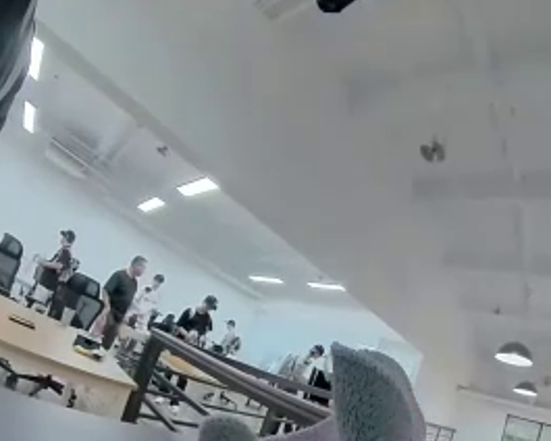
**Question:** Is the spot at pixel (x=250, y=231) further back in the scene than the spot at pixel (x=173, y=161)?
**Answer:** yep

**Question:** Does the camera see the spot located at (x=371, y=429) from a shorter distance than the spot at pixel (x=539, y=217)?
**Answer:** yep

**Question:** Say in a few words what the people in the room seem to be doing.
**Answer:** Standing and working around tables

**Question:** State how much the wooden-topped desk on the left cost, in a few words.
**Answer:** Can't tell its price from the photo

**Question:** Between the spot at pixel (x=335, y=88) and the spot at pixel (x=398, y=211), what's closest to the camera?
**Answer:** spot at pixel (x=335, y=88)

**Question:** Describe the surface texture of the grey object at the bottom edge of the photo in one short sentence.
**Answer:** It has a fuzzy, speckled texture.

